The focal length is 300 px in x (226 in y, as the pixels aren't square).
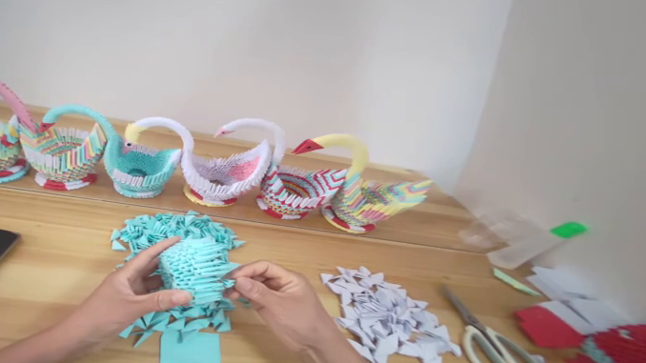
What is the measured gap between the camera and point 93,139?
1.174ft

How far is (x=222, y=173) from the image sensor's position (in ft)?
1.779

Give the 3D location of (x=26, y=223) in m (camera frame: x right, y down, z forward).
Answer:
(-0.385, 0.070, 0.289)

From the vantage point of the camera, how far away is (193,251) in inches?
9.81

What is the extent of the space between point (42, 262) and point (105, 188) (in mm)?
205

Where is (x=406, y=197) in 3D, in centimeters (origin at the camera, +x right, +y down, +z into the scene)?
(13.1, 3.8, 63.1)

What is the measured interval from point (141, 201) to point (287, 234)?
0.273m

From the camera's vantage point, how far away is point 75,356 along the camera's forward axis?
0.176 meters

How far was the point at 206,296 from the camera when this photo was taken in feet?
0.801

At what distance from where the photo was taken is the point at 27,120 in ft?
1.056

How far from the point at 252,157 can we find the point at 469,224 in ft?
1.677

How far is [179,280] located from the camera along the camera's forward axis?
9.13 inches

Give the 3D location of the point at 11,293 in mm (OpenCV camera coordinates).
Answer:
(-318, 161, 211)

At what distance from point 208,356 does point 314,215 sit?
1.310ft

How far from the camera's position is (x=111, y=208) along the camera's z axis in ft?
1.268

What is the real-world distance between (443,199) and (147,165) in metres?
0.738

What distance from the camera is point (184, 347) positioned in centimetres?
26.9
